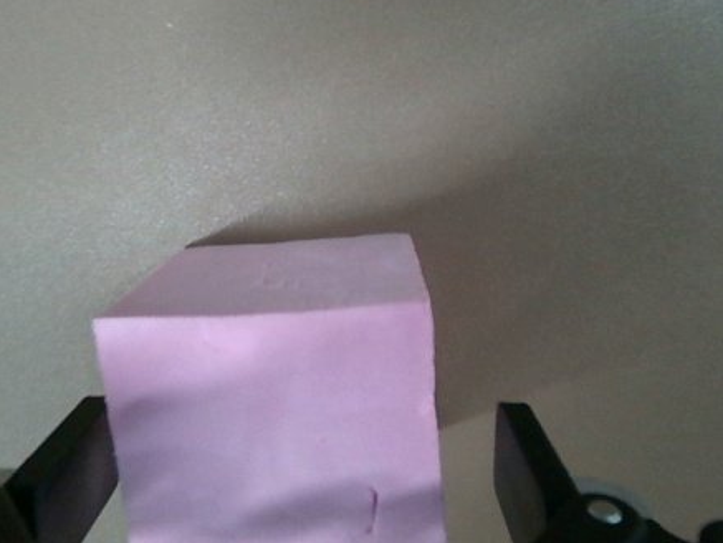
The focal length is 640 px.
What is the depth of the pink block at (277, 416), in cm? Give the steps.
Real span ~ 6.1 cm
Endpoints: (111, 427), (434, 407)
Span in pixels = sqrt((434 - 111)**2 + (427 - 407)**2) = 324 px
Depth = focal length * real span / span in pixels = 640 * 6.1 / 324 = 12.0 cm
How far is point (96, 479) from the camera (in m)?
0.139
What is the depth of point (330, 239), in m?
0.171
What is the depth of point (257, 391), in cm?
11.8
